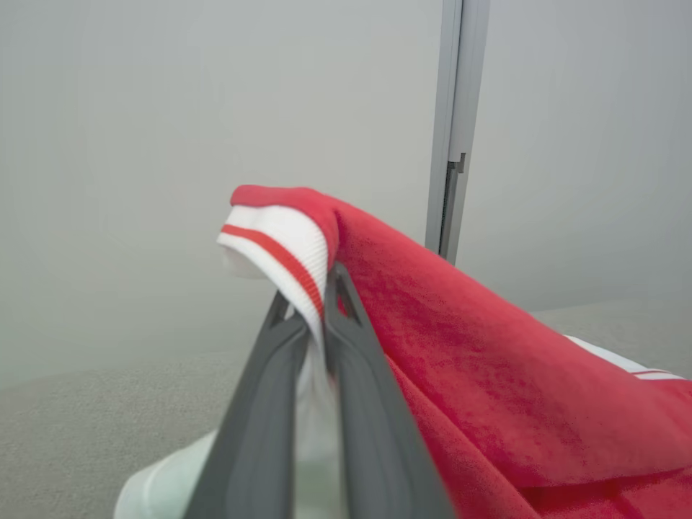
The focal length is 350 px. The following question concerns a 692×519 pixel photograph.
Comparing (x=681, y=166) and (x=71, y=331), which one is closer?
(x=71, y=331)

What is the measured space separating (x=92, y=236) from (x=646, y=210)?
102.5cm

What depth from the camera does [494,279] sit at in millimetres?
725

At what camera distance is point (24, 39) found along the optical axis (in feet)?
1.391

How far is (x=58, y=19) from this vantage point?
423 millimetres

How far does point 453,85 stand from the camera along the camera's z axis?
0.552m

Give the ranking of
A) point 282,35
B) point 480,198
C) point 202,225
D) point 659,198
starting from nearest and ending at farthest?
point 282,35, point 202,225, point 480,198, point 659,198

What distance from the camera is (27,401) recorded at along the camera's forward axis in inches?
13.16

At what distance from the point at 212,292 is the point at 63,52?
423 millimetres

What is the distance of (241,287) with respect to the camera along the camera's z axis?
639 millimetres

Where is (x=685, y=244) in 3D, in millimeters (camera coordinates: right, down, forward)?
(721, -33, 761)

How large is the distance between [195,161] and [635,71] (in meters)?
0.732

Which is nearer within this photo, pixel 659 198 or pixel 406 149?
pixel 406 149

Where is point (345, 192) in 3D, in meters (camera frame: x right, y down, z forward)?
(0.000, -0.113, 0.593)

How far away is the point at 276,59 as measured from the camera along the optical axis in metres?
0.492

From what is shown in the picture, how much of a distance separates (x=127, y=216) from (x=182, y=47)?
0.274 metres

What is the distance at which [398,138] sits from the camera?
57.0cm

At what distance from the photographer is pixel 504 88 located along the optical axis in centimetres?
56.2

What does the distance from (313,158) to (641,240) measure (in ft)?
2.268

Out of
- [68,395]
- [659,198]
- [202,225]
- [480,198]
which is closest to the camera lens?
[68,395]

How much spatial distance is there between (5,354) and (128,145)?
49.8 cm

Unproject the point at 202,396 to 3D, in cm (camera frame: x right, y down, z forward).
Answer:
(-13.4, 12.8, 32.3)

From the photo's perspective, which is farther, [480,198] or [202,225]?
[480,198]
